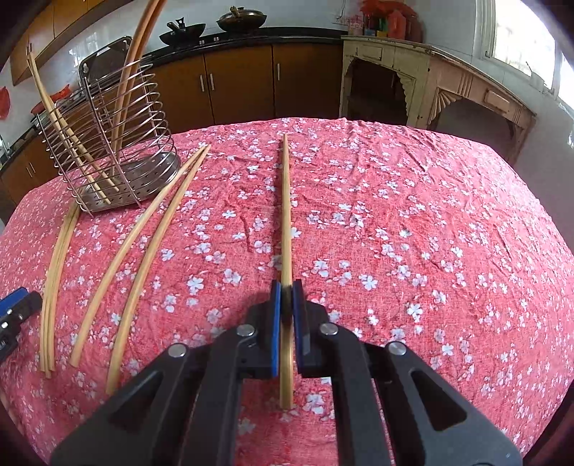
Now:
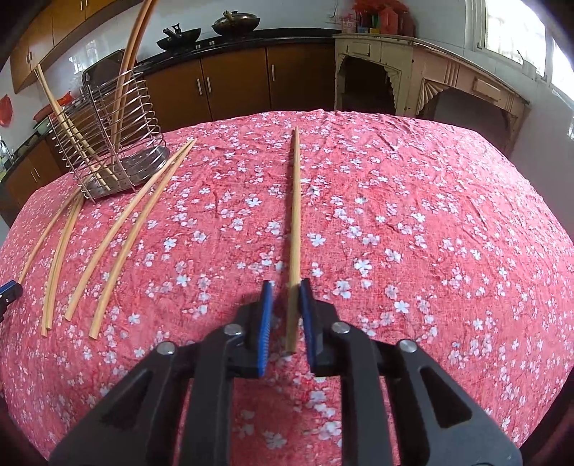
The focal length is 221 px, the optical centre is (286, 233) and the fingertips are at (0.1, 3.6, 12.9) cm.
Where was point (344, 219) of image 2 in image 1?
[392, 257]
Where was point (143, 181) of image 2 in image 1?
[150, 195]
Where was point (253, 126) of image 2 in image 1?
[274, 134]
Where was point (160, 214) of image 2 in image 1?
[176, 242]
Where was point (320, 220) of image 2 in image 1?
[369, 259]
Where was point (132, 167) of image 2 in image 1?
[138, 178]
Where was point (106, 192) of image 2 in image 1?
[105, 205]
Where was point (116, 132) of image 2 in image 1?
[117, 135]
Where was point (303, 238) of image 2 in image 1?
[355, 281]
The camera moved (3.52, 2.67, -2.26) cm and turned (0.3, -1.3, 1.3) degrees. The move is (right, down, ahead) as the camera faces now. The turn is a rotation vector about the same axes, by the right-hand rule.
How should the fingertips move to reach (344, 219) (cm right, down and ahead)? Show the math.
Same point in image 1: (392, 257)
Lens distortion: too large to triangulate
Depth by eye: about 16.5 cm
Right of the camera = (x - centre x) * depth / focal length = (344 - 286) * 16.5 / 221 = 4.3 cm
Down from the camera = (y - centre y) * depth / focal length = (219 - 233) * 16.5 / 221 = -1.0 cm
Offset = (right, down, depth) - fingertips = (4.3, -1.0, 16.5) - (0.1, 3.6, 12.9) = (4.2, -4.6, 3.6) cm
Between the fingers? no
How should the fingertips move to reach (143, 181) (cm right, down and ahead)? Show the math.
Same point in image 1: (150, 195)
Lens distortion: too large to triangulate
Depth by eye: about 20.7 cm
Right of the camera: about -16.2 cm
Down from the camera: about -6.0 cm
Offset = (right, down, depth) - fingertips = (-16.2, -6.0, 20.7) - (0.1, 3.6, 12.9) = (-16.3, -9.6, 7.8) cm
Between the fingers? no
